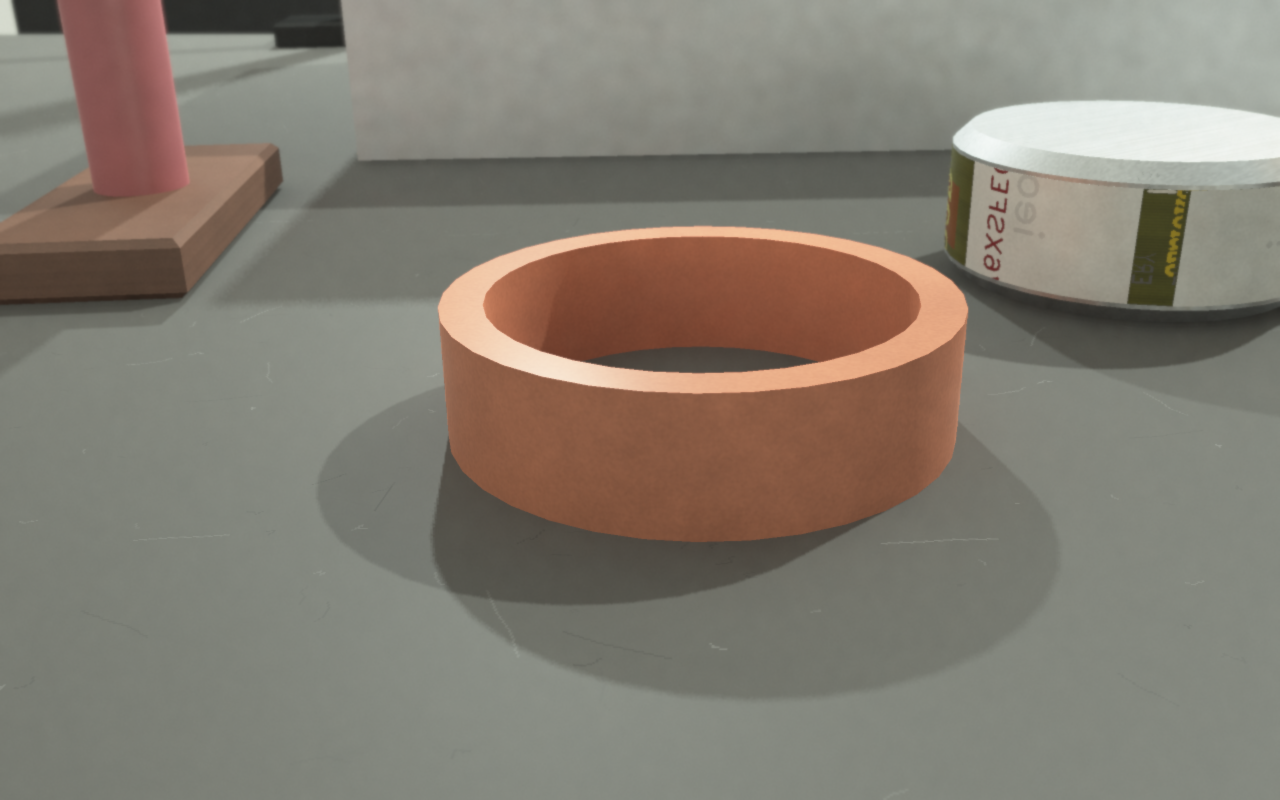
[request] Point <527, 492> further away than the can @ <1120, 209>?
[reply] No.
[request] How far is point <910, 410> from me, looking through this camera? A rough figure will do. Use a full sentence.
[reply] Point <910, 410> lies at roughly 187 mm from the camera.
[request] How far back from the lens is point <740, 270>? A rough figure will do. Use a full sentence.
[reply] The distance from the camera to point <740, 270> is 252 mm.
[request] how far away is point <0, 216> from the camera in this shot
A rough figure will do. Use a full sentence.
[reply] The distance between the lens and point <0, 216> is 374 mm.
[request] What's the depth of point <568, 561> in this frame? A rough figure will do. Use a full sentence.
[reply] Point <568, 561> appears at a camera distance of 178 mm.
